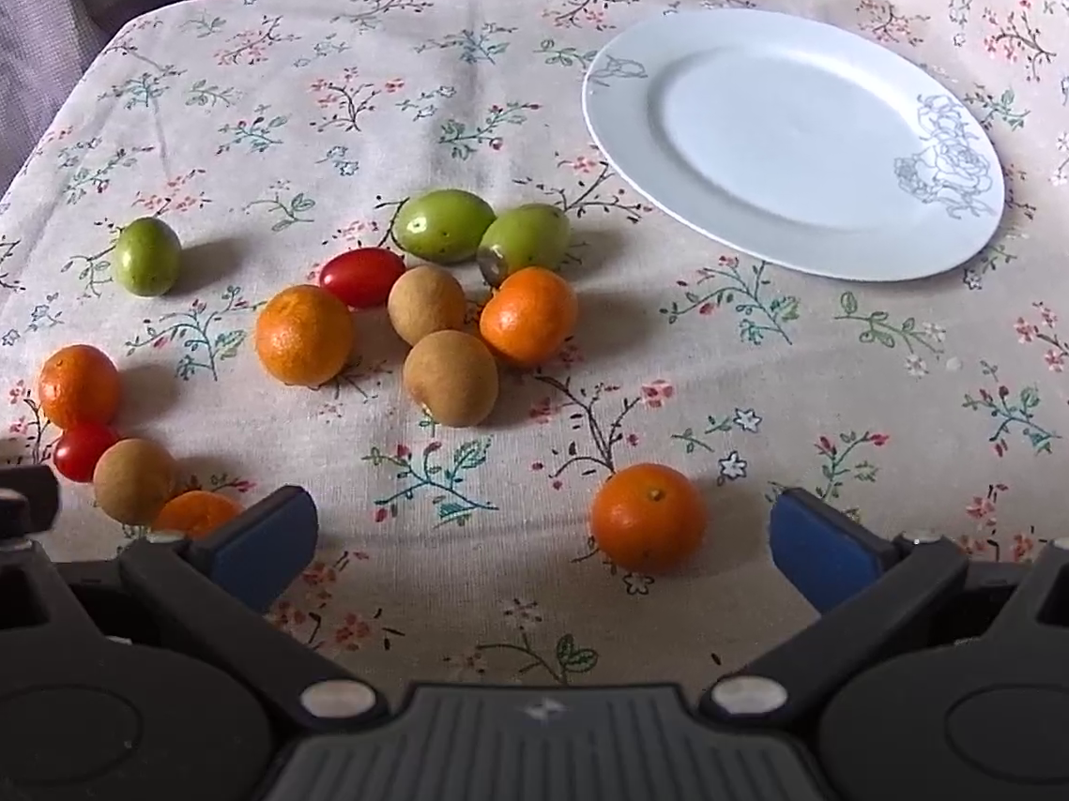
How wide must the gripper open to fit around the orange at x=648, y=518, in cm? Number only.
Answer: 2.9
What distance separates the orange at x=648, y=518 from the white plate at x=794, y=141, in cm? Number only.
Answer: 20.7
